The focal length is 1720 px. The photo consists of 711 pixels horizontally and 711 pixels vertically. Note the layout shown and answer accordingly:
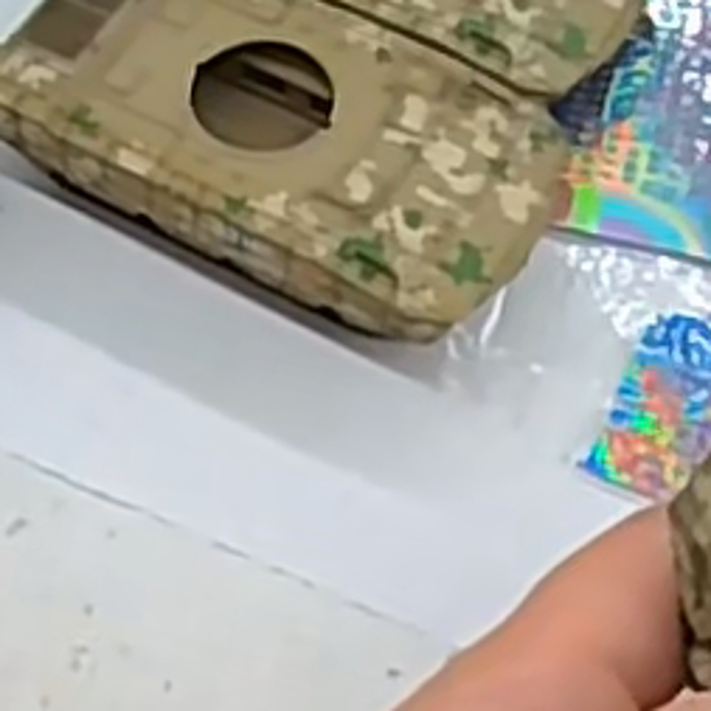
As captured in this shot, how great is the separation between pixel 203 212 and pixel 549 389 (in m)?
0.066

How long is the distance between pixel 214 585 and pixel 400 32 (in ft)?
0.337

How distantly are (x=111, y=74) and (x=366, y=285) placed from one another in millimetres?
60

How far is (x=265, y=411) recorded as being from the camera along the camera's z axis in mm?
291

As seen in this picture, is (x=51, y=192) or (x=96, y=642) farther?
(x=51, y=192)

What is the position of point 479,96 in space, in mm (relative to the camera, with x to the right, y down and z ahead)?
(21, -45, 298)

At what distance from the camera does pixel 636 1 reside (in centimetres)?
31.6

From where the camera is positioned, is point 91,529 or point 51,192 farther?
point 51,192

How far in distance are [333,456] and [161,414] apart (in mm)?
30

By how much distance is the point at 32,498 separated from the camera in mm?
280

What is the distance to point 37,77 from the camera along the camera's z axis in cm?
29.3

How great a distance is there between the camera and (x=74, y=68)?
294 mm

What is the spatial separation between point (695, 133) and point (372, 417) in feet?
0.280

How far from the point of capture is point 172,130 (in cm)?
29.0

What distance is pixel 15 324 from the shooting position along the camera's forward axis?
298mm

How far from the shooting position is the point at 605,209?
1.025ft

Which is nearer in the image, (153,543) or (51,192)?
(153,543)

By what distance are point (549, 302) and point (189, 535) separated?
3.01 inches

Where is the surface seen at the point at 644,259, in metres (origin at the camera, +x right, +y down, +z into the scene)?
(0.052, -0.017, 0.308)

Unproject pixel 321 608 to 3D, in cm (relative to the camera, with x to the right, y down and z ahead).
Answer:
(-0.5, 4.0, 27.4)

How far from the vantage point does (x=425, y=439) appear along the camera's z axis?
290 mm
